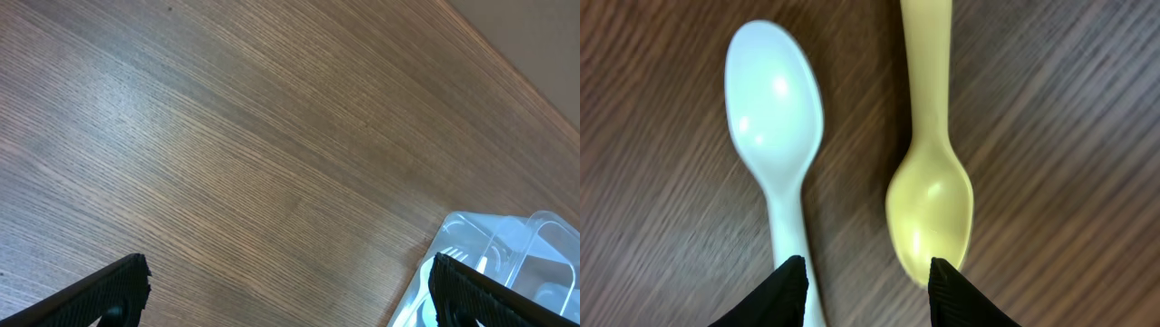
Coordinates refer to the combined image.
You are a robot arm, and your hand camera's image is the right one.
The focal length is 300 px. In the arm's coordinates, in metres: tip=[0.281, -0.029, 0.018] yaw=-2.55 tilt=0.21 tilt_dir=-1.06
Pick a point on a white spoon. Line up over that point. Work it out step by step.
White spoon: pixel (776, 108)
Where the gripper would land: (865, 233)
Gap right in the image ≈ -0.030 m
Gap up in the image ≈ 0.050 m
Image right, in the arm's axes = (cos(yaw), sin(yaw)) = (cos(-2.55), sin(-2.55)) = (-0.830, -0.558)
Image up, in the arm's axes = (-sin(yaw), cos(yaw)) = (0.558, -0.830)
Move = gap right × image right + gap up × image up = -0.030 × (-0.830, -0.558) + 0.050 × (0.558, -0.830) = (0.053, -0.025) m
Goal = tip + move = (0.281, -0.029) + (0.053, -0.025) = (0.334, -0.054) m
Length of the move = √(0.053² + (-0.025)²) = 0.059 m
Lined up already (within 0.02 m)? 0.059 ≥ 0.02, so no
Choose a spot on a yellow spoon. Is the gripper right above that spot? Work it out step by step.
Yellow spoon: pixel (931, 200)
Where the gripper would land: (865, 233)
Gap right in the image ≈ 0.024 m
Gap up in the image ≈ 0.018 m
Image right, in the arm's axes = (cos(yaw), sin(yaw)) = (cos(-2.55), sin(-2.55)) = (-0.830, -0.558)
Image up, in the arm's axes = (-sin(yaw), cos(yaw)) = (0.558, -0.830)
Move = gap right × image right + gap up × image up = 0.024 × (-0.830, -0.558) + 0.018 × (0.558, -0.830) = (-0.010, -0.028) m
Goal = tip + move = (0.281, -0.029) + (-0.010, -0.028) = (0.271, -0.057) m
Length of the move = √((-0.010)² + (-0.028)²) = 0.030 m
Lined up (within 0.02 m)? 0.030 ≥ 0.02, so no
